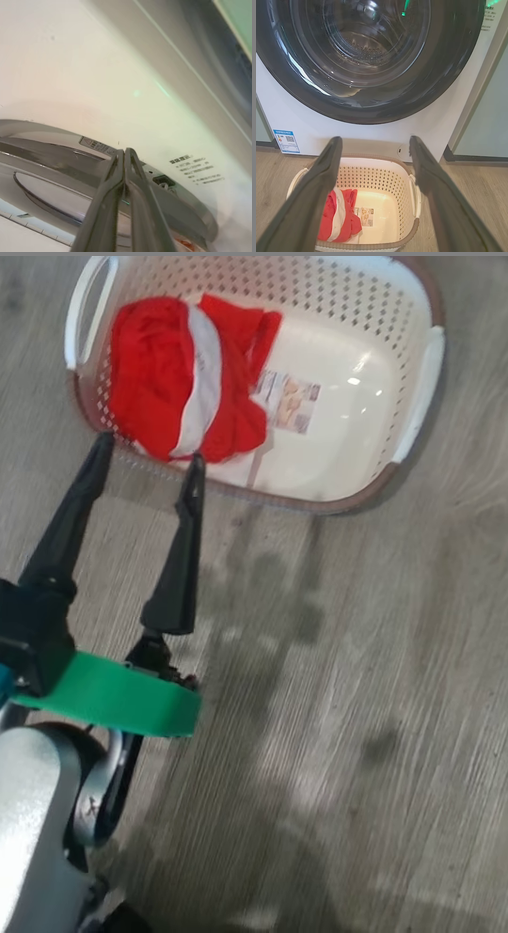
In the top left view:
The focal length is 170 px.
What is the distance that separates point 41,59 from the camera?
11.1cm

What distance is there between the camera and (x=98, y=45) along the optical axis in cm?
9.0

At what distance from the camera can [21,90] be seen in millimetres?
140

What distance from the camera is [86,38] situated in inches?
3.54

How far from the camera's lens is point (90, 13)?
8.0 cm

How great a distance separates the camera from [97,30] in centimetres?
8.4

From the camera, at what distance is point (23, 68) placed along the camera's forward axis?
0.400 feet

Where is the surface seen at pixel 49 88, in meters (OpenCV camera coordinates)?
(-0.057, -0.028, 0.127)

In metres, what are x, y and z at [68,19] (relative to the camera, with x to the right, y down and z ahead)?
(-0.029, -0.054, 0.085)

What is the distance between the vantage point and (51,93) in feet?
0.43

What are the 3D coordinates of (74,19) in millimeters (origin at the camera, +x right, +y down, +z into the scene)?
(-26, -54, 84)

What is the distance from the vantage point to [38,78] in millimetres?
124
